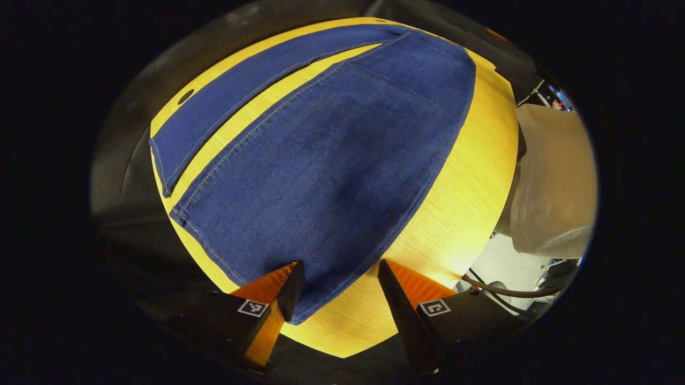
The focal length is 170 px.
Compute the norm of the vector from the jeans near x=321, y=160 to the surface at x=430, y=122.
(a) 124 mm
(b) 183 mm
(c) 400 mm
(d) 271 mm
a
Depth of the jeans near x=321, y=160 from the viewer?
(a) 596 mm
(b) 290 mm
(c) 141 mm
c
What's the straight distance from the surface at x=347, y=139 over to the surface at x=265, y=194?
(a) 45 mm
(b) 180 mm
(c) 359 mm
(d) 90 mm
d
Checking: how far is the surface at x=318, y=177 from the surface at x=336, y=221?
(a) 43 mm
(b) 61 mm
a
